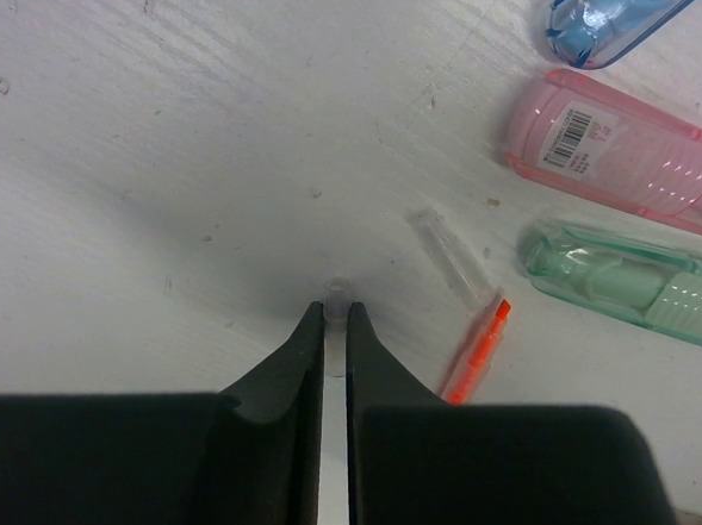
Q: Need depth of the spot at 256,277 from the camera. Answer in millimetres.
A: 147 millimetres, roughly.
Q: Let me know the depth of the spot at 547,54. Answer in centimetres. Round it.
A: Roughly 11 centimetres from the viewpoint.
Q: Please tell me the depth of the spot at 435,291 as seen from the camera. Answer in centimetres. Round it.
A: 15 centimetres, roughly.
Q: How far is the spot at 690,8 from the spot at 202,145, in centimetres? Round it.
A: approx 12 centimetres
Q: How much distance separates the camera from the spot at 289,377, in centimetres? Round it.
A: The spot at 289,377 sits about 9 centimetres away.
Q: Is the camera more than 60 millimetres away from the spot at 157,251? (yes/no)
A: Yes
